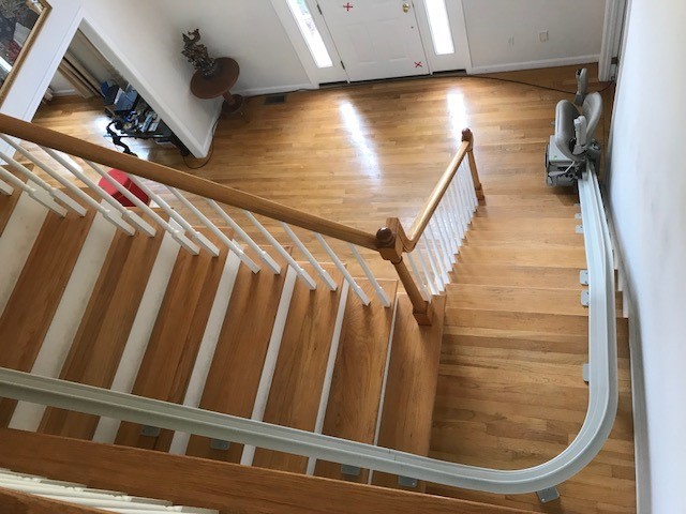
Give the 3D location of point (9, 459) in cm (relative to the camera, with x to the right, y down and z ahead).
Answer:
(-99, 60, 150)

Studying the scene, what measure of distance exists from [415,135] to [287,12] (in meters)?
1.69

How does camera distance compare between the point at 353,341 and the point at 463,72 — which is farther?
the point at 463,72

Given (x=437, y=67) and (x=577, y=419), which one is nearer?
(x=577, y=419)

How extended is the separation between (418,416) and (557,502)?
719mm

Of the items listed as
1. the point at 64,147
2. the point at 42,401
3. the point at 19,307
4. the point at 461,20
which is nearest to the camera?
the point at 42,401

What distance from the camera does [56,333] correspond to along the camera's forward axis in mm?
2355

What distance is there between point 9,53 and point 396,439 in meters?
3.60

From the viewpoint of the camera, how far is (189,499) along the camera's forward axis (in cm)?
135

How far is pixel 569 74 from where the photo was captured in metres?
4.67

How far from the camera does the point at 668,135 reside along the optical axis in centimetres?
195

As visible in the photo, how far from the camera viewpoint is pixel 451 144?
463 cm

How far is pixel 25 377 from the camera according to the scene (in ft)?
5.16

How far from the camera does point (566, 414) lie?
246 cm

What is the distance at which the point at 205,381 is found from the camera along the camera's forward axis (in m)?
2.41

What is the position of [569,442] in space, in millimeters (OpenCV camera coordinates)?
(1075, 882, 2414)

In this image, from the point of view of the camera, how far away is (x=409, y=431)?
94.2 inches

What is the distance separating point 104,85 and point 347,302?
4800mm

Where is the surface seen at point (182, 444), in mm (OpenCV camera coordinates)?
(-700, 822, 2225)

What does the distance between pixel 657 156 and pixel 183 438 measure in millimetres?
2345

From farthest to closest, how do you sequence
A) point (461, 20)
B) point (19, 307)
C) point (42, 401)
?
point (461, 20)
point (19, 307)
point (42, 401)

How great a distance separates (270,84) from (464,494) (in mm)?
4631

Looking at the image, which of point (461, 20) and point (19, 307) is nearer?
point (19, 307)
